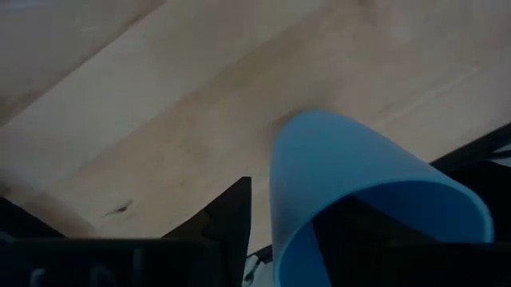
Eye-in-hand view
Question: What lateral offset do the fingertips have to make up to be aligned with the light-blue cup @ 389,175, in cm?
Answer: Should be 3.4 cm right.

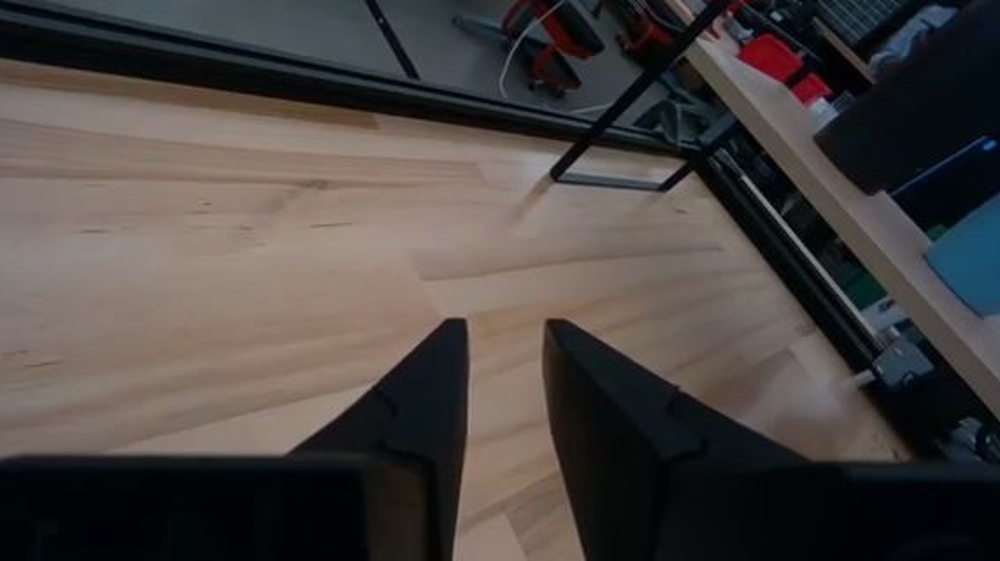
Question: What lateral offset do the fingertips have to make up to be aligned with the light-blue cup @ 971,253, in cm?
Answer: Should be 31.2 cm right.

